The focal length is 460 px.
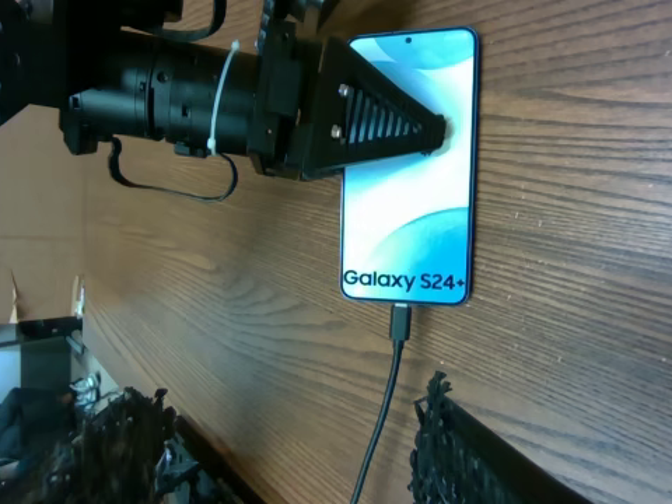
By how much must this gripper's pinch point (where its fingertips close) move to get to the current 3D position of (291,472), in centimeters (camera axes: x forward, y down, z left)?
(30.0, 15.8, 3.0)

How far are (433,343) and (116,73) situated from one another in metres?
0.24

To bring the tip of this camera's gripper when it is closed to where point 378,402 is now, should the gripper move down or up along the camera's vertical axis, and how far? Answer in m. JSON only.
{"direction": "down", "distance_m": 0.072}

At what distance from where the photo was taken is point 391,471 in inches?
12.61

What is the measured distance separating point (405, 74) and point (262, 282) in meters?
0.22

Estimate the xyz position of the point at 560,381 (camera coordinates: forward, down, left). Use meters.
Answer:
(0.242, 0.066, -0.114)

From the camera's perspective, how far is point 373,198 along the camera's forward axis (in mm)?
290

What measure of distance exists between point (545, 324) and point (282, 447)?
0.26 metres

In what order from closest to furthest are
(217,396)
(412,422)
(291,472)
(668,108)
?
(668,108) → (412,422) → (291,472) → (217,396)

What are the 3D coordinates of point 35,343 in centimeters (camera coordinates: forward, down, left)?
(310.3, 66.9, 218.4)

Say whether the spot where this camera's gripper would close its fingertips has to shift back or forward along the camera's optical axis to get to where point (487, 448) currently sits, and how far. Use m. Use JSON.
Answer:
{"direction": "back", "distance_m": 0.024}

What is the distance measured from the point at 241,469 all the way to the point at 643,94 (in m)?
0.44

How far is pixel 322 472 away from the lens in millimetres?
368

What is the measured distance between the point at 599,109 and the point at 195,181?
389mm

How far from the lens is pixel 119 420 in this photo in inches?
2.87

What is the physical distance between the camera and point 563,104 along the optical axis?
237 millimetres

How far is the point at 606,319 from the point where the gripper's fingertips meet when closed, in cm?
19.1

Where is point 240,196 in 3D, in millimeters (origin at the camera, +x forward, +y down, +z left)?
(436, -54, 94)

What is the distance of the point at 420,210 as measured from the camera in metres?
0.28

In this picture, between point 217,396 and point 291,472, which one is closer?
point 291,472

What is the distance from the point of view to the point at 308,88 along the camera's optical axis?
0.732ft

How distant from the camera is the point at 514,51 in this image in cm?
25.2

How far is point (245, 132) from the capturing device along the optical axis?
0.23 m

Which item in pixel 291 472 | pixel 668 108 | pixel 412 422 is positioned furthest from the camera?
pixel 291 472

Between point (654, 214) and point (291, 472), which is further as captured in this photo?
point (291, 472)

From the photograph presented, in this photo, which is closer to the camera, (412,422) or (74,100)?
(74,100)

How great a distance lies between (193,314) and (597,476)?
40.1cm
